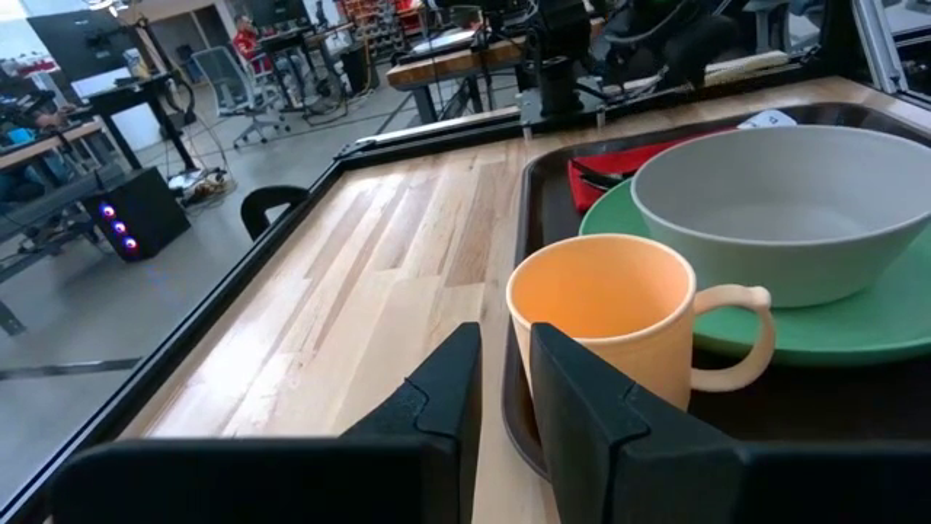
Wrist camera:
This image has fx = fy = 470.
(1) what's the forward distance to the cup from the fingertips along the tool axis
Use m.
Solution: 0.139
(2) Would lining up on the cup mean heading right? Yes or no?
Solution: yes
